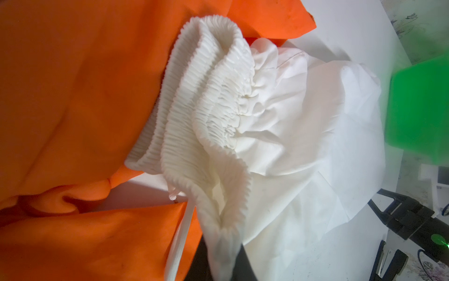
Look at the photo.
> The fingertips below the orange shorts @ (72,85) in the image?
Yes.
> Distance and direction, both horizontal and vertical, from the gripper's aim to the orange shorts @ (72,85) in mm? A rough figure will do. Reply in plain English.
Pointing the fingers straight at the orange shorts @ (72,85) calls for a shift of 70 mm to the left and 76 mm up.
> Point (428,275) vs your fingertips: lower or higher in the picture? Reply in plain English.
Point (428,275) is lower in the picture.
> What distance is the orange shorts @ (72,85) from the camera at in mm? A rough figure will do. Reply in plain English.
In this image, the depth of the orange shorts @ (72,85) is roughly 73 mm.
